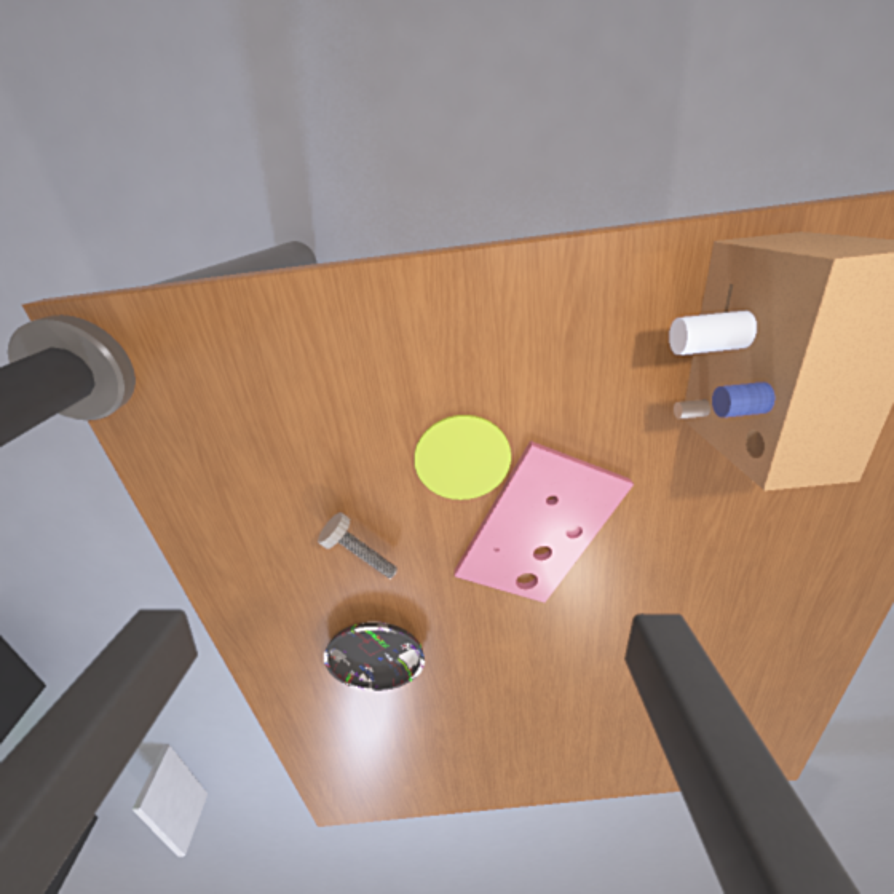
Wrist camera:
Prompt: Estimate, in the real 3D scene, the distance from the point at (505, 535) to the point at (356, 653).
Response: Around 272 mm

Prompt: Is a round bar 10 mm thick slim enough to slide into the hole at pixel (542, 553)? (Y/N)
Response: Y

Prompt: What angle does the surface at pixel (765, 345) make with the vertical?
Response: Around 0 deg

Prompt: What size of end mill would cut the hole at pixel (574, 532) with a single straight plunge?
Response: Around 19 mm

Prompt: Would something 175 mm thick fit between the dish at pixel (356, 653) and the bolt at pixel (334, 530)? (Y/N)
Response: N

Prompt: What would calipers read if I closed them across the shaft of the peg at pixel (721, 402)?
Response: Around 23 mm

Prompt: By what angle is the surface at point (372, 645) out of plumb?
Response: Around 90 deg

